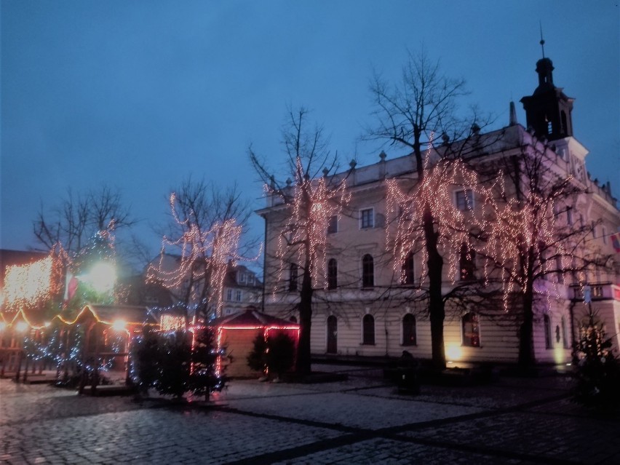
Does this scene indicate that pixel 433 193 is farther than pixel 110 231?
No

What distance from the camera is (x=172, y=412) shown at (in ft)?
39.6

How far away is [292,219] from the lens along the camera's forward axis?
116 feet

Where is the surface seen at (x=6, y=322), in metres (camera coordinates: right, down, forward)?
(-14.35, 4.24, 23.36)

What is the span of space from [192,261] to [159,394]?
13913 millimetres

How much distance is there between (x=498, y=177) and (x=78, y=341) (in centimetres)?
2492

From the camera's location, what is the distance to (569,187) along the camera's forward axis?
116 feet

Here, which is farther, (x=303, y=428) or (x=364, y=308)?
(x=364, y=308)

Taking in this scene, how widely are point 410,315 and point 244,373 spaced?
56.5 ft

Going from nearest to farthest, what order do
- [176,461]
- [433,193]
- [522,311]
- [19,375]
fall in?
1. [176,461]
2. [19,375]
3. [433,193]
4. [522,311]

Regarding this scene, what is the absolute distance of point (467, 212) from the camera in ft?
110

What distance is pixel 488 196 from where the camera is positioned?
102 ft

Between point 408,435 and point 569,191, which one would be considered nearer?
point 408,435

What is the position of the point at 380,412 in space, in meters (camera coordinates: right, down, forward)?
(1.78, 4.50, 12.35)

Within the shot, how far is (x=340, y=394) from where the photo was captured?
1652cm

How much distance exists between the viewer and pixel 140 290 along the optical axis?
44594mm

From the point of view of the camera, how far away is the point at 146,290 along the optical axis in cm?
4456

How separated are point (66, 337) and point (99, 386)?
479 centimetres

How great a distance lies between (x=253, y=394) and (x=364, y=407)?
422 centimetres

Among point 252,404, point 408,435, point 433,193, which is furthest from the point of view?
point 433,193

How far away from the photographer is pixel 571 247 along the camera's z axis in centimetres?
3412

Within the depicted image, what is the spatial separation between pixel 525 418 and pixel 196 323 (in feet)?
47.1

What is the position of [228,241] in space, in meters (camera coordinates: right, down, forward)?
(-5.05, 0.58, 30.47)
